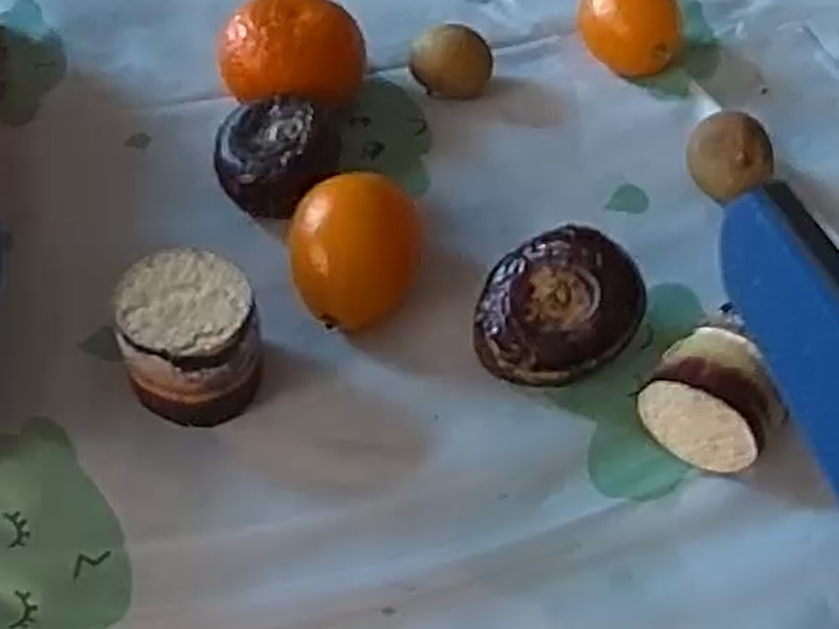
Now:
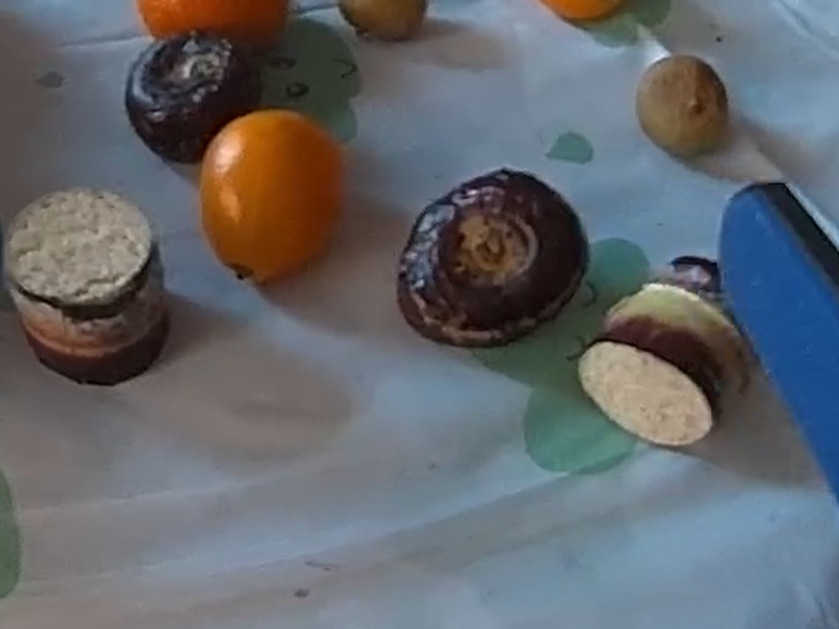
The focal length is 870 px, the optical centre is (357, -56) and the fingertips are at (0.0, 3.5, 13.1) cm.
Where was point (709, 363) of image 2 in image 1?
[754, 398]
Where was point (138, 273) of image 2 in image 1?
[240, 327]
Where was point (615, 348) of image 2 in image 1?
[670, 386]
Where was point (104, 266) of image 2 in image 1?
[209, 321]
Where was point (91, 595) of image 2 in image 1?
[195, 619]
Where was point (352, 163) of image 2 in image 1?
[427, 218]
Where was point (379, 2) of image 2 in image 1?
[449, 64]
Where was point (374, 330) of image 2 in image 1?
[451, 372]
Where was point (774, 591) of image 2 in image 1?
[809, 603]
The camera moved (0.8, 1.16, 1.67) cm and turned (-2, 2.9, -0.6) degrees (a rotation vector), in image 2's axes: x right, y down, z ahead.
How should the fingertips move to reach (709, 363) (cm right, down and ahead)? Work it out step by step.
In image 1: (754, 398)
Lens distortion: too large to triangulate
Estimated depth: about 13.9 cm
Right of the camera: about 6.6 cm
Down from the camera: about 7.8 cm
From the fingertips = (right, down, depth) - fingertips = (6.6, 7.8, 13.9) - (0.0, 3.5, 13.1) = (6.6, 4.3, 0.8) cm
Would the fingertips close on that exact spot? no
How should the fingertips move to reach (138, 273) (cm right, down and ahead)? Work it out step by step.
In image 1: (240, 327)
Lens distortion: too large to triangulate
Estimated depth: about 15.7 cm
Right of the camera: about -4.3 cm
Down from the camera: about 6.4 cm
From the fingertips = (right, down, depth) - fingertips = (-4.3, 6.4, 15.7) - (0.0, 3.5, 13.1) = (-4.3, 2.9, 2.6) cm
Would the fingertips close on that exact spot? no
